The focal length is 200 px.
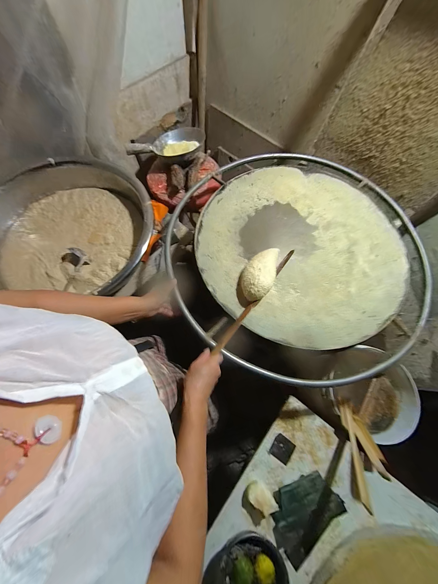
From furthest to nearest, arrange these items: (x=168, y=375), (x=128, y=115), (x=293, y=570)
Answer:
(x=128, y=115)
(x=293, y=570)
(x=168, y=375)

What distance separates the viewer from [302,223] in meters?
0.644

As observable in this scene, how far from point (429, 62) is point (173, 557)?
3.933 ft

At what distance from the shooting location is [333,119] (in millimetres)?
752

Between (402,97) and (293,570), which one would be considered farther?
(402,97)

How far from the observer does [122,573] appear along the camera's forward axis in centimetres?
16.0

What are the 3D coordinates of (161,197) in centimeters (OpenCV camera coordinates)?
(-24.8, -40.8, 85.9)

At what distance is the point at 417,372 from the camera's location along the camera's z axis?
75.0 cm

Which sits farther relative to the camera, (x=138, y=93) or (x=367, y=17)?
(x=138, y=93)

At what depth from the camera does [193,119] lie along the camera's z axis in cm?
106.0

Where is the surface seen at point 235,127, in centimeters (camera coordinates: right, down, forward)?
(8.8, -87.6, 106.7)

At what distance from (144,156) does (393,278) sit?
1.162m

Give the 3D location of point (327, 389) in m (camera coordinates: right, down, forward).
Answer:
(0.351, 0.317, 0.654)

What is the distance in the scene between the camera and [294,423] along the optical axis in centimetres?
61.4

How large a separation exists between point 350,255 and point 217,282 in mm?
411

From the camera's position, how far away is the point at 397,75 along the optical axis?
61.3cm

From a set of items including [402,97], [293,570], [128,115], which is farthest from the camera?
[128,115]

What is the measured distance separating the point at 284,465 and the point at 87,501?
62.0cm

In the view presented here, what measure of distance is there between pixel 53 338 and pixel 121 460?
0.139 m

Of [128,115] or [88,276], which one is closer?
[88,276]

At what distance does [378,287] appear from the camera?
1.889 feet

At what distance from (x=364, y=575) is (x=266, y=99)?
164.6 cm

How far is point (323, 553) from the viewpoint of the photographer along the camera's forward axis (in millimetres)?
515
